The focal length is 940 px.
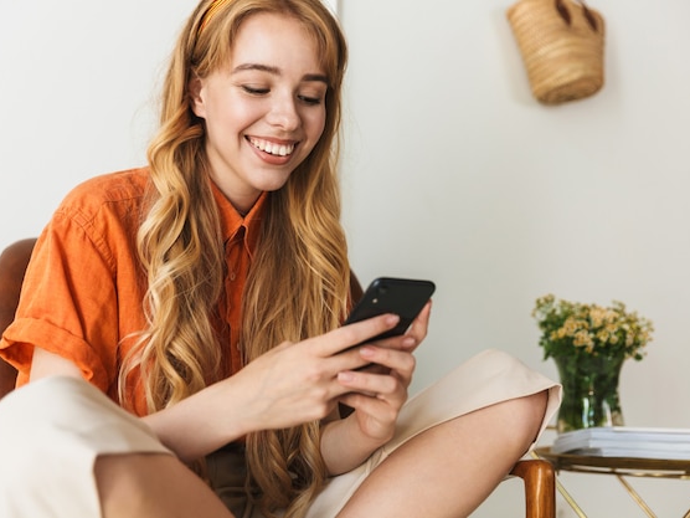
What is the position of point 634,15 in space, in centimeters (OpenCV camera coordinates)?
(79, -66, 255)

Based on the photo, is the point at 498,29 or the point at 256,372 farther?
the point at 498,29

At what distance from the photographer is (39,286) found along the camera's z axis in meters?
1.31

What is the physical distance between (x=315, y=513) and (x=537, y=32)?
1442mm

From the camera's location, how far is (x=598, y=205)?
248cm

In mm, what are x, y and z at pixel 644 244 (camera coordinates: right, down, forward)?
(805, -40, 2515)

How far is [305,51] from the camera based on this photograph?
57.3 inches

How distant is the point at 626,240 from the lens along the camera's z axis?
2499 millimetres

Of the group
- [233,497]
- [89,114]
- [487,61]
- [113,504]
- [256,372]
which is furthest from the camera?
[487,61]

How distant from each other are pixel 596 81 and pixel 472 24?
1.13 feet

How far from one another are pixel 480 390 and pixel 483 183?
1.20 m

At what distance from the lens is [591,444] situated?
1.64 metres

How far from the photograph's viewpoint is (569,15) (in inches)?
91.0

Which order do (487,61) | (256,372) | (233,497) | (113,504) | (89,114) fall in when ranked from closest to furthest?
(113,504) < (256,372) < (233,497) < (89,114) < (487,61)

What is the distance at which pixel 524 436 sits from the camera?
3.98 feet

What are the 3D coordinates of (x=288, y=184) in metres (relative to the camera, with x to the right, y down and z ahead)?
(-0.10, -0.13, 1.64)

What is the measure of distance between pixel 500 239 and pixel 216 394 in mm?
1374

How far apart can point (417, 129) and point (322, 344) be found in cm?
128

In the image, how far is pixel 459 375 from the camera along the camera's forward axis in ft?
4.22

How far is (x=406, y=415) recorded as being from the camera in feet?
4.33

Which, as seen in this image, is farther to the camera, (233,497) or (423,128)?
(423,128)

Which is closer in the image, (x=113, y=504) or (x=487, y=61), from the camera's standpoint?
(x=113, y=504)

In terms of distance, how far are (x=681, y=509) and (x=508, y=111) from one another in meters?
1.16
